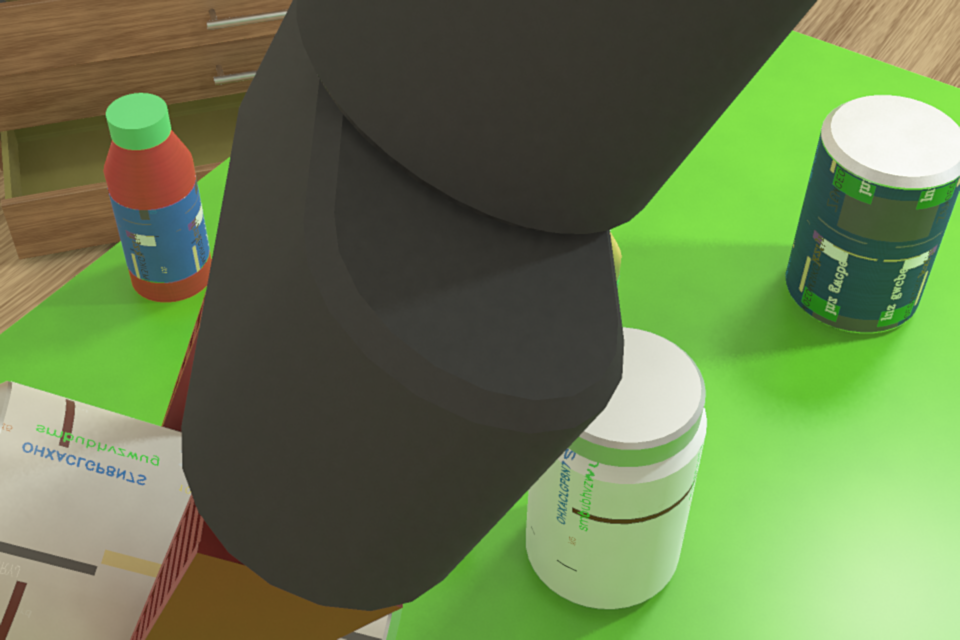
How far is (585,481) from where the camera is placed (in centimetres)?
51.8

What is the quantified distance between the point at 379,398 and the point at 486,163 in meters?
0.040

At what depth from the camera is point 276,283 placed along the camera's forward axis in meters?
0.193

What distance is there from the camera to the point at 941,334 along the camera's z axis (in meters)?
0.707

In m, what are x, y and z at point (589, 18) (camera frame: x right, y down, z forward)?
(0.015, -0.041, 0.176)

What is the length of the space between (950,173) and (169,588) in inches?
19.59

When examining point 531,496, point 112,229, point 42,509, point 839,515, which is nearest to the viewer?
point 42,509

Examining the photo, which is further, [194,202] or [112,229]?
[112,229]

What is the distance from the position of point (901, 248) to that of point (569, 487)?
243mm

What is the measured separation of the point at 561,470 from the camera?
0.523m

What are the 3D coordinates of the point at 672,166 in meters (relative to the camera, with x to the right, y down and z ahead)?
(0.031, -0.025, 0.209)

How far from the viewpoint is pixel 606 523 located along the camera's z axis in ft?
1.748

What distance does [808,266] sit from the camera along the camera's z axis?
0.694 metres

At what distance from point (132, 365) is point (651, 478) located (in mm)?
306

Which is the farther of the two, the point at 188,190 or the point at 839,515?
the point at 188,190

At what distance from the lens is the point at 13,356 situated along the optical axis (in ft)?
2.259

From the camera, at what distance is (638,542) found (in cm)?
54.3
